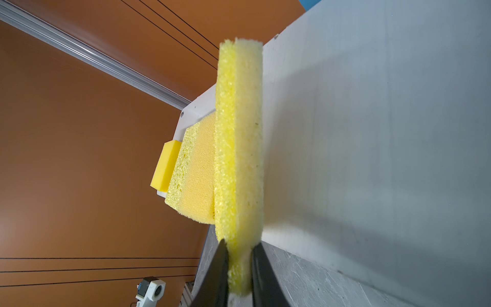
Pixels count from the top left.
> Work out how far the yellow smooth sponge located at 239,191 is from the camera's viewpoint.
roughly 7.7cm
> What's the actual width across the yellow smooth sponge located at 239,191?
roughly 2.3cm
